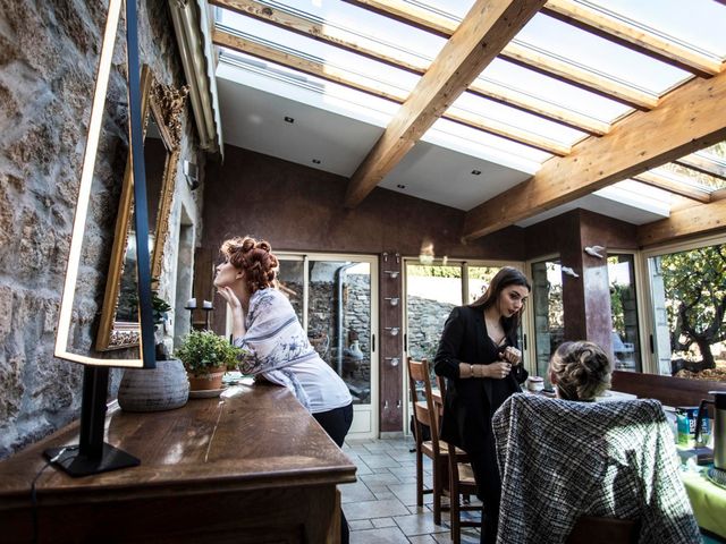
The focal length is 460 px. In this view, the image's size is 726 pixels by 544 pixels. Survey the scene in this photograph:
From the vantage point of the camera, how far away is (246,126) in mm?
4703

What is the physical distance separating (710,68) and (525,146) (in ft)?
5.23

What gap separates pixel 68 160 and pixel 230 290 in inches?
40.0

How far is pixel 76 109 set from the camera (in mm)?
1145

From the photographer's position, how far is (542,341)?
5.70 meters

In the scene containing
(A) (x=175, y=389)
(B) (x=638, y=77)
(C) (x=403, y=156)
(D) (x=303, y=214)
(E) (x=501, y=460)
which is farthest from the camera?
(D) (x=303, y=214)

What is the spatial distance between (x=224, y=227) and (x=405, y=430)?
3163 millimetres

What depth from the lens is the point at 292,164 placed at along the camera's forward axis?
17.9 feet

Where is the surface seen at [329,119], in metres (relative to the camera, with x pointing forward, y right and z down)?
(4.21, -0.31, -1.40)

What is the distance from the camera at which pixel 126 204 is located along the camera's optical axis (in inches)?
54.8

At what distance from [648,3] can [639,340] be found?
3.67 m

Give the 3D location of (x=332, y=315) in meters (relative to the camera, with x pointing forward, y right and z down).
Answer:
(5.49, -0.36, 0.52)

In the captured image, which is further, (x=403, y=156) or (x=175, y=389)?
(x=403, y=156)

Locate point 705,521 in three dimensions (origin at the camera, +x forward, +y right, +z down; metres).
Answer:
(1.40, 1.04, 0.76)

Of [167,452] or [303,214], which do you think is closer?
[167,452]

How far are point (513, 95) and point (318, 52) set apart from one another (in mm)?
1485

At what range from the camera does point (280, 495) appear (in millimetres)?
788

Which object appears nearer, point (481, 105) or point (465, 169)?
point (481, 105)

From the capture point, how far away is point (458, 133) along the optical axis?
4.19m

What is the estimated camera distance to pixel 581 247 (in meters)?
4.92

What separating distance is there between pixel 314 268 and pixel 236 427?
14.6ft

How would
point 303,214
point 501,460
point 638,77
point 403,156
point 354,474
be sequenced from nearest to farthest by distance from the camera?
1. point 354,474
2. point 501,460
3. point 638,77
4. point 403,156
5. point 303,214

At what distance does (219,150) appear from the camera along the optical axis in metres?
4.58
